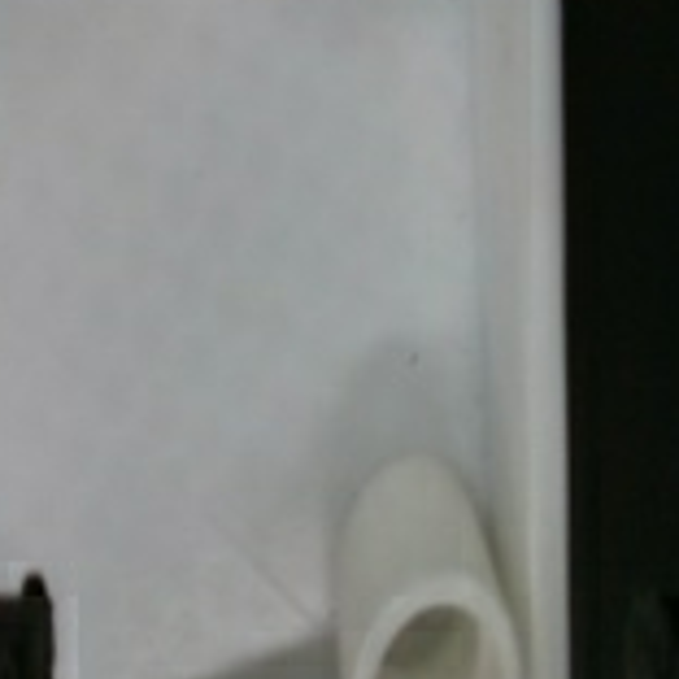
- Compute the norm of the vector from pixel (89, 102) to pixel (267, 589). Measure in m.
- Around 0.07 meters.
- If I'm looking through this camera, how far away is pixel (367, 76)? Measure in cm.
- Around 13 centimeters.
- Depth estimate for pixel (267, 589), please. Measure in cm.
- Around 15 centimeters.
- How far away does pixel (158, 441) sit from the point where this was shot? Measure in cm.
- Around 14 centimeters.
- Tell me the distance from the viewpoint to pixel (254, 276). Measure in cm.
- Around 14 centimeters.
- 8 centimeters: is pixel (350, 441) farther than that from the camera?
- Yes.
